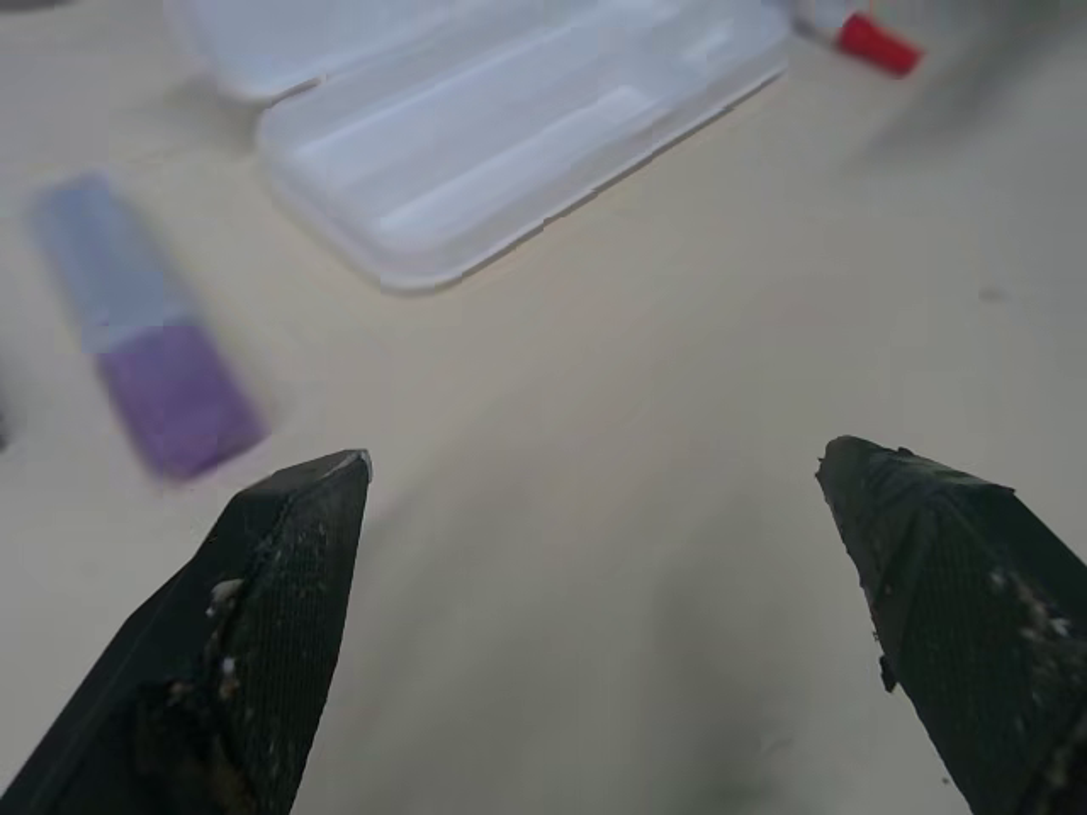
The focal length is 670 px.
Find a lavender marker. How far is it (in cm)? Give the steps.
Location: (191, 420)
Endpoints: (90, 353), (187, 297)
Size in the image = sqrt((187 - 90)^2 + (353 - 297)^2) = 112 px
Physical size ≈ 2.7 cm
Distance from the camera = focal length * physical size / size in the image = 670 * 2.7 / 112 = 16.2 cm
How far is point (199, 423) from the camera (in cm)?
15.8
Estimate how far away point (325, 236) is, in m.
0.210
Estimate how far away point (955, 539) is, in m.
0.070
